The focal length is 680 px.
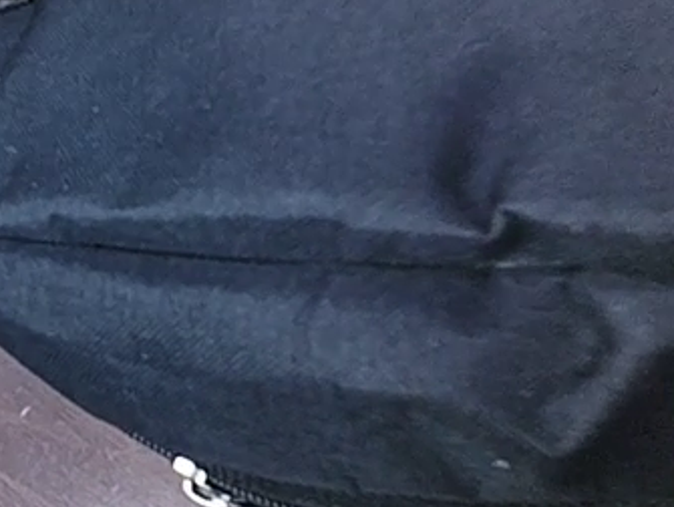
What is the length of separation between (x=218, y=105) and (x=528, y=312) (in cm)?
5.3

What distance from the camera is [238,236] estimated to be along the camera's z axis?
8.8cm

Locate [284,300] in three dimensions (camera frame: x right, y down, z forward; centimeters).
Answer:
(-0.6, 0.6, 8.4)

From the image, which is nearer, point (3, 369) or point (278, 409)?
point (278, 409)

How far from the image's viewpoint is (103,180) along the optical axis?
98 millimetres

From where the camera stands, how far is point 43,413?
21.7cm

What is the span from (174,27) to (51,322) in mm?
51

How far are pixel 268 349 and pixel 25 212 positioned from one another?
4.7 centimetres

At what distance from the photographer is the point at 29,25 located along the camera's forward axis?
0.116 meters

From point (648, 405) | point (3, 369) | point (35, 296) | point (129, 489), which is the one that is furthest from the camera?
point (3, 369)

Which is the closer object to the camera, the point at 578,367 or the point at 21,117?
the point at 578,367

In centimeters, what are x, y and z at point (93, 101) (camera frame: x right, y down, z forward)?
(-3.9, -2.5, 10.5)

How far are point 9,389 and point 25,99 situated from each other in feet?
0.513

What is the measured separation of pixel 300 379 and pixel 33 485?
0.169 metres

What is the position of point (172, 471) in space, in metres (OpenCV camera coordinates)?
(-0.047, 0.065, 0.190)

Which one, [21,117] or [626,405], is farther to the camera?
[21,117]

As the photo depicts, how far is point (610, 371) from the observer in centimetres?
6.9

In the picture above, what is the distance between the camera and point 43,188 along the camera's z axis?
10.0 centimetres

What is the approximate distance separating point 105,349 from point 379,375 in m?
0.041

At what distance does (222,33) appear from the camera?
0.101 m

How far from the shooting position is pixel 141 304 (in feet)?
0.298

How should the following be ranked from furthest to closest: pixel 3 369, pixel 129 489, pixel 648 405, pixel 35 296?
pixel 3 369, pixel 129 489, pixel 35 296, pixel 648 405

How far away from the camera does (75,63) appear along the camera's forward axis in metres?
0.109
